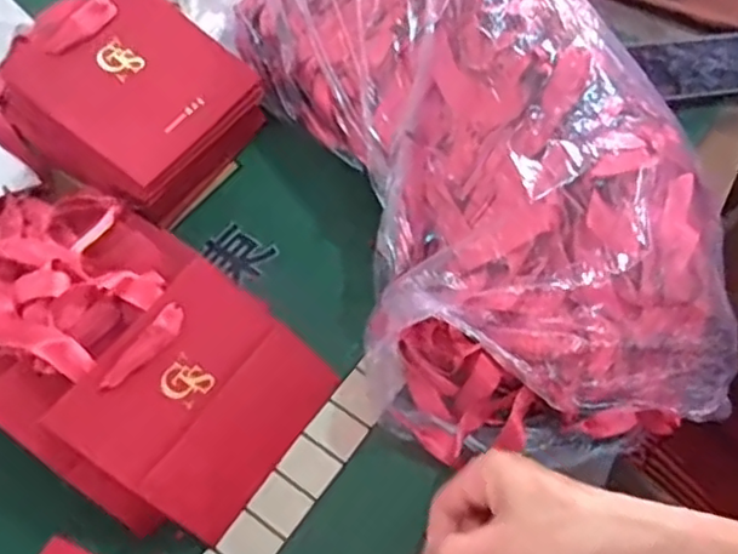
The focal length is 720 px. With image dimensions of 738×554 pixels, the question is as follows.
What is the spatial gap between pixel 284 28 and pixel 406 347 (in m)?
0.29

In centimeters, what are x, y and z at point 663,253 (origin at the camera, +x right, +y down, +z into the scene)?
(20.3, -1.6, 47.3)

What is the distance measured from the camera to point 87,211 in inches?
22.81

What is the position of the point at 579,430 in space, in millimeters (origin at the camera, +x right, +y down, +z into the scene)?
(154, 112, 515)

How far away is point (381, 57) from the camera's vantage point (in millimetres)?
556

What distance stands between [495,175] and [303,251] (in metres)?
0.18

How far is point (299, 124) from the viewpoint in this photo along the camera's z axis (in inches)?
25.82

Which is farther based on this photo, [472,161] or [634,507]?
[472,161]

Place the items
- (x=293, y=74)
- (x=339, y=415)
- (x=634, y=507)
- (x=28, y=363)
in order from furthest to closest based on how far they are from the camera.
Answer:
(x=293, y=74) → (x=339, y=415) → (x=28, y=363) → (x=634, y=507)

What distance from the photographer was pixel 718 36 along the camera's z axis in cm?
67.4

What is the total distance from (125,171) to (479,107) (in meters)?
0.28

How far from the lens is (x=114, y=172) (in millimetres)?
587

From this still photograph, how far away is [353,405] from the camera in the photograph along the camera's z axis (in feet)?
1.81

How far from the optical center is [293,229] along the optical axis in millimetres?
620

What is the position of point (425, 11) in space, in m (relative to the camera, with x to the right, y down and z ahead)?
(0.044, -0.200, 0.534)

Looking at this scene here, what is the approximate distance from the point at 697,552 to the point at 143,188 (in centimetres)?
45.9

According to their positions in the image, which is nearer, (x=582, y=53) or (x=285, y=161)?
(x=582, y=53)

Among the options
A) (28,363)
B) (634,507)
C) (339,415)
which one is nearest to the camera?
(634,507)

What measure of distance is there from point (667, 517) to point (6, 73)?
1.818ft

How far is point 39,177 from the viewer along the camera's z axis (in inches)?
25.34

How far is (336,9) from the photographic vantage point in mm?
584

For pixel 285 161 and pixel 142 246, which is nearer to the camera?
pixel 142 246

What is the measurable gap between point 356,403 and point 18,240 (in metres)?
0.27
